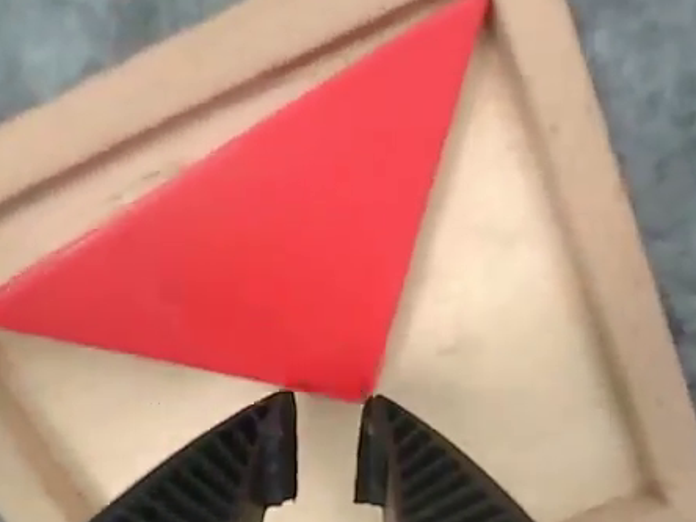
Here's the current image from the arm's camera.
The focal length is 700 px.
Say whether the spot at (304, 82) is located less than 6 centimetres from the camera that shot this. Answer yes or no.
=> no
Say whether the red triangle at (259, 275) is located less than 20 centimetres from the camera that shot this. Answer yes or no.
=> yes
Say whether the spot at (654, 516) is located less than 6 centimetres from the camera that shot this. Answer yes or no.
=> no
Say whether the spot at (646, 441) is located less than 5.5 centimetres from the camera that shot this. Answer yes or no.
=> no
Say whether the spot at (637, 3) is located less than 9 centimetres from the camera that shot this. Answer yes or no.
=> no
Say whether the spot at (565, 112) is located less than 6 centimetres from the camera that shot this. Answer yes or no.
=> no
